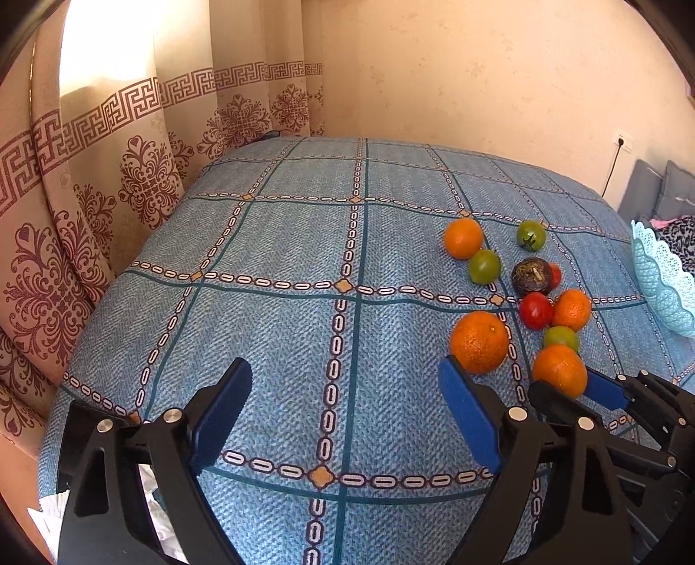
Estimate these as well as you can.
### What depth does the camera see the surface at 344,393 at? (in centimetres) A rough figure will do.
I'd say 14 centimetres.

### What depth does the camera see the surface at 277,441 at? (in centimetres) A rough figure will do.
I'd say 12 centimetres.

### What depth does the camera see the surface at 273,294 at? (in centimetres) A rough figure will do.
I'd say 19 centimetres.

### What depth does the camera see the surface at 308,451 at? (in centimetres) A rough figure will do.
I'd say 12 centimetres.

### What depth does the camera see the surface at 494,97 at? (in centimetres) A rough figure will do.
I'd say 76 centimetres.

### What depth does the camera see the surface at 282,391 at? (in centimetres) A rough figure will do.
I'd say 14 centimetres.

